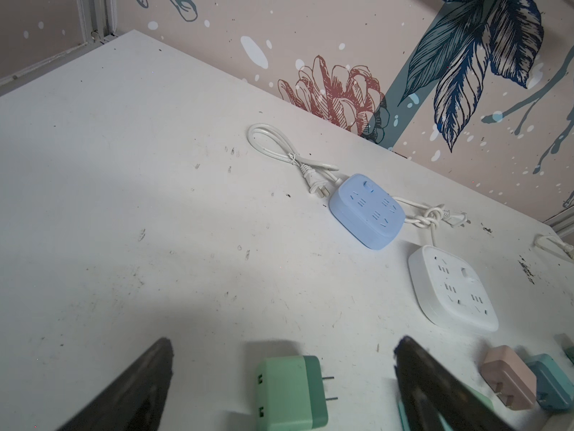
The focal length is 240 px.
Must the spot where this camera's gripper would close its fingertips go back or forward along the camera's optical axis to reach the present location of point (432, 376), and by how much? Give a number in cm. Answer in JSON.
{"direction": "back", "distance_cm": 2.1}

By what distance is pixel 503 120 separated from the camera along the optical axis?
54.1 cm

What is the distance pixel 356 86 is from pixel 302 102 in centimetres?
11.7

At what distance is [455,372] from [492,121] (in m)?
0.527

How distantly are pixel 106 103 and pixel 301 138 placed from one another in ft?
0.943

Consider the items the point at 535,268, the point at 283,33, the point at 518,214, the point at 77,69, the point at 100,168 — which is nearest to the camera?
the point at 100,168

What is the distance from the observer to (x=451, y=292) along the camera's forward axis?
0.976ft

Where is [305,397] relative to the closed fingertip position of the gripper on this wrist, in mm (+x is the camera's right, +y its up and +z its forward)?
(15, -68, 75)

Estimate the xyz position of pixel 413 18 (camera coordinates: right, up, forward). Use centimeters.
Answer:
(22.4, 32.6, 42.5)

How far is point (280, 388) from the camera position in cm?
16.8

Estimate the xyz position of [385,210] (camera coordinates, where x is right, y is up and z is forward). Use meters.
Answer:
(0.139, 0.007, 0.347)

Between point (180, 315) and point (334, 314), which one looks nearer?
point (180, 315)

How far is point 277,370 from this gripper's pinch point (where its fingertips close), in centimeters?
9.6

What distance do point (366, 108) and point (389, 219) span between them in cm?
30.0

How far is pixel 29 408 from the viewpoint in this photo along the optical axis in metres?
0.136

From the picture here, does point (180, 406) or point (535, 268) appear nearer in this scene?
point (180, 406)

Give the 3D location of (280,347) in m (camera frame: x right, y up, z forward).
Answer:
(-0.006, -0.106, 0.210)

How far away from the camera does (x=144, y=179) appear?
253 millimetres

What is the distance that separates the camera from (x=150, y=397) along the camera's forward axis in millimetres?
81

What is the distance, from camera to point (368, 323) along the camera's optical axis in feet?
0.859

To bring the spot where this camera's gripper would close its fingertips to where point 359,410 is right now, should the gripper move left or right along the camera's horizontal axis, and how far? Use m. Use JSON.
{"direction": "right", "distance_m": 0.063}

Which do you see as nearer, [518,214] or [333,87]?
[333,87]

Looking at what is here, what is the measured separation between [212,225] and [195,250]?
34 millimetres

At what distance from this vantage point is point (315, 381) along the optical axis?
180 mm

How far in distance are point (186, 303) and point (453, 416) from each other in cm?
18.6

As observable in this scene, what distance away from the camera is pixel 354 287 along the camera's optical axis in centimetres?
28.3

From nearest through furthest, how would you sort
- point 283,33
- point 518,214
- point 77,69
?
point 77,69 → point 283,33 → point 518,214
